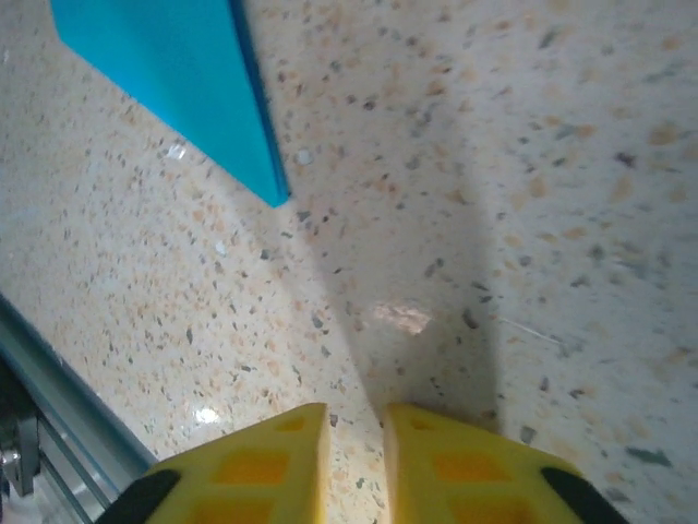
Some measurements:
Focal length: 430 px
Q1. Tell me the distance from the camera to the surface at [604, 403]. Measure in centimetres.
A1. About 6.8 centimeters.

Q2. What's the camera's distance to the surface at [81, 413] in centimetres?
A2. About 22.1 centimeters.

Q3. depth of the surface at [402, 273]
Measure in centimetres.
A3. About 8.8 centimeters.

Q4. What's the camera depth reading for the surface at [345, 78] in centimetres?
A4. About 9.0 centimeters.

Q5. Determine whether the surface at [141, 57] is located at a distance greater than 30 centimeters from the camera. (Y/N)
A5. N.

Q6. What is the depth value of the surface at [498, 62] in centimetres?
A6. About 7.1 centimeters.

Q7. How far from the camera would you say the surface at [540, 123] is in centimetres?
A7. About 6.8 centimeters.

